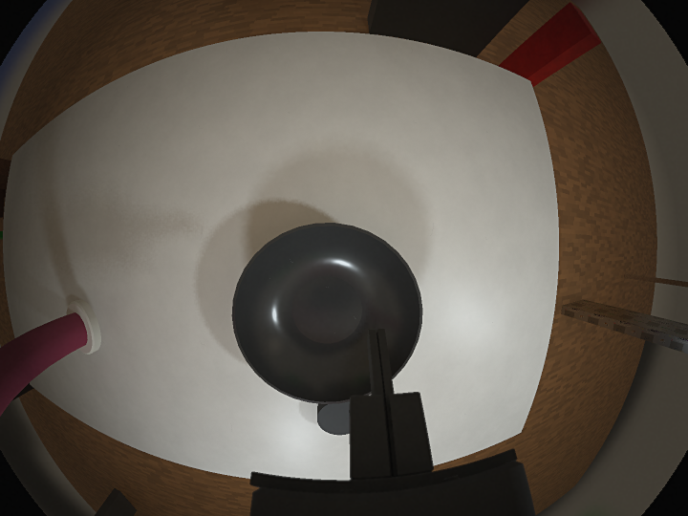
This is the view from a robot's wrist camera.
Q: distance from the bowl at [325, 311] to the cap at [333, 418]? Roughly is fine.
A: about 137 millimeters
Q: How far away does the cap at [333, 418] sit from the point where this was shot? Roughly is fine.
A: about 253 millimeters
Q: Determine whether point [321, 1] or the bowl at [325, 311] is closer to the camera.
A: the bowl at [325, 311]
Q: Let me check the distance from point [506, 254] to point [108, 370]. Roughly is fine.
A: about 645 millimeters
